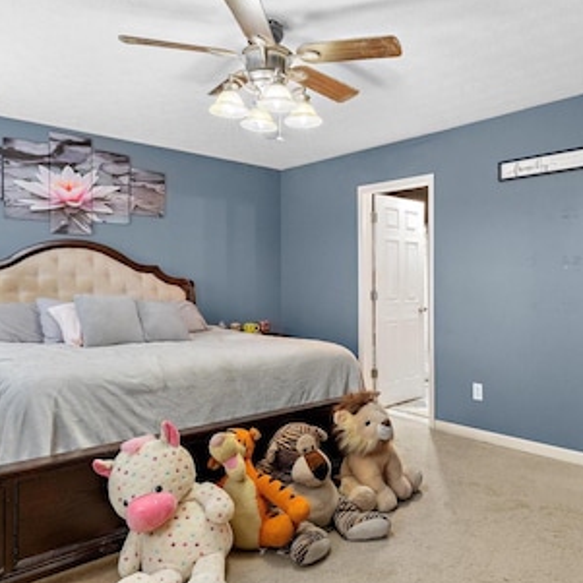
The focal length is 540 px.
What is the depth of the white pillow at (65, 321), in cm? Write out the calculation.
Edges: (61, 302), (77, 346)
Real size ~ 31.8 cm
Size in the image = sqrt((77 - 61)**2 + (346 - 302)**2) = 47 px
Depth = focal length * real size / size in the image = 540 * 31.8 / 47 = 365.4 cm
